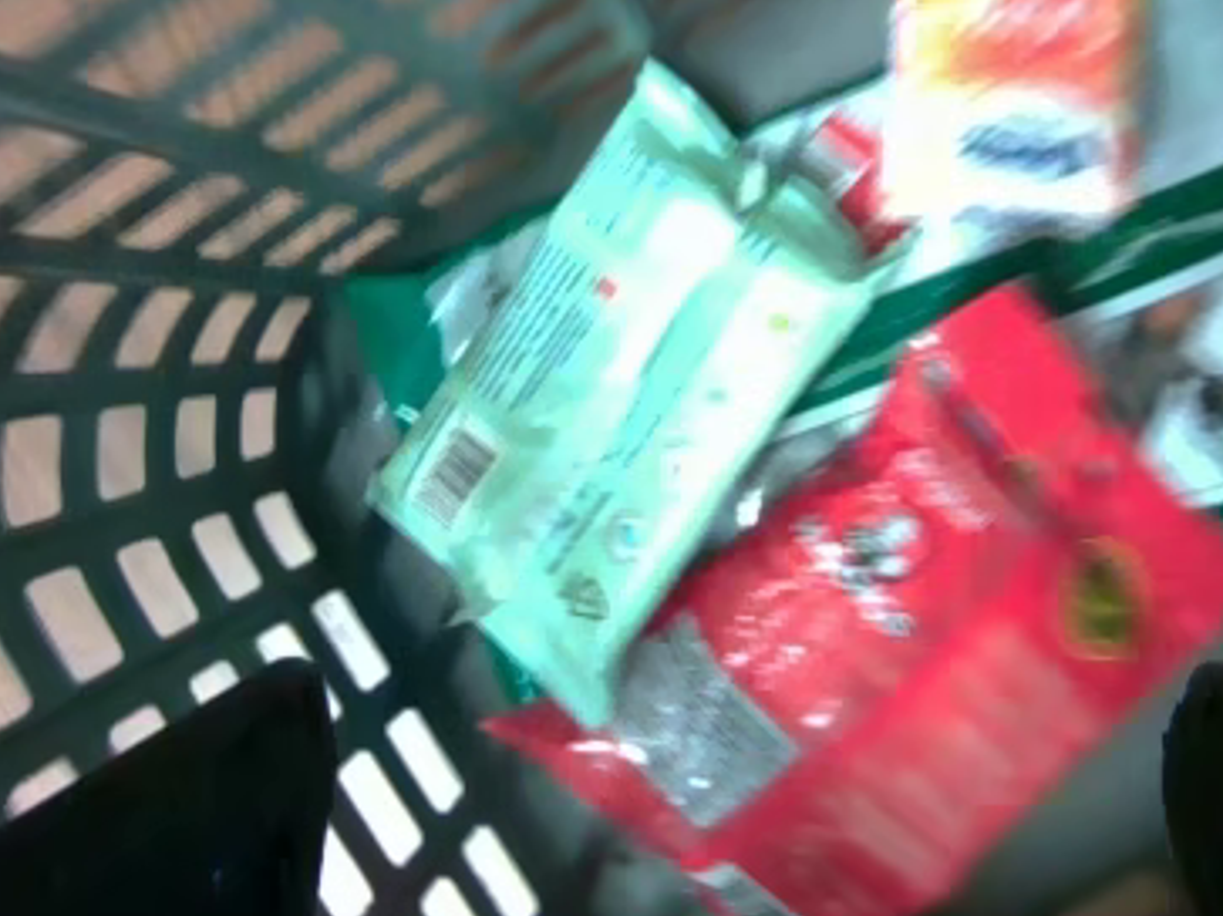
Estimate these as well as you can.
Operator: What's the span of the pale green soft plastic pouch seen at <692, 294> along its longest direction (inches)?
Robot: 4.7in
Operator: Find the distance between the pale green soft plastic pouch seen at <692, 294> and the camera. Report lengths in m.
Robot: 0.242m
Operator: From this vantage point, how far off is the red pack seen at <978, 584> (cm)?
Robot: 24.5cm
